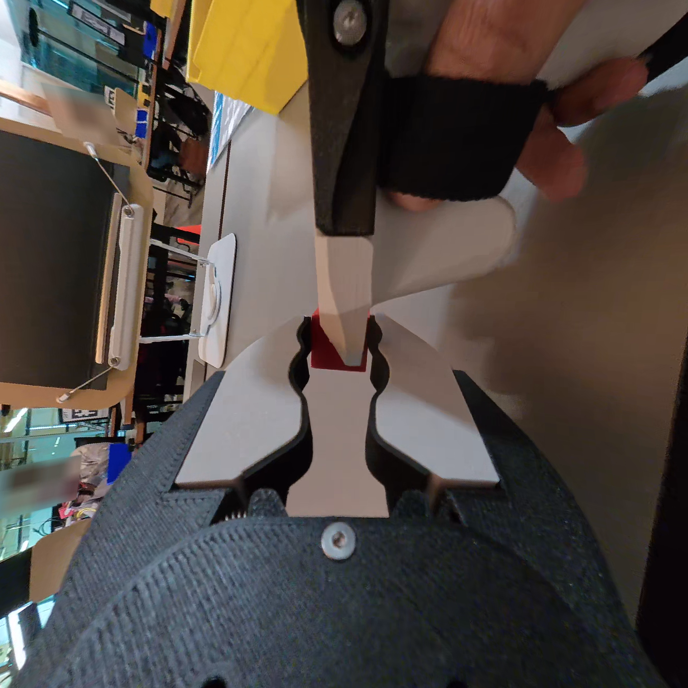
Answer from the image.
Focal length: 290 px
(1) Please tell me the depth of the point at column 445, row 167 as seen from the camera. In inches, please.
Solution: Approximately 2.6 in
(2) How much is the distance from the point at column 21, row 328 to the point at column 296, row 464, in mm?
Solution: Approximately 471 mm
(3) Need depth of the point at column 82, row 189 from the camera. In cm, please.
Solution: Approximately 34.7 cm
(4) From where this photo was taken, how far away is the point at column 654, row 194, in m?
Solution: Approximately 0.105 m
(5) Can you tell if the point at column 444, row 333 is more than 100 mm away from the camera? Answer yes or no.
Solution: Yes
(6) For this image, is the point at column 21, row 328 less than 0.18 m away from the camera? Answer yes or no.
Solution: No
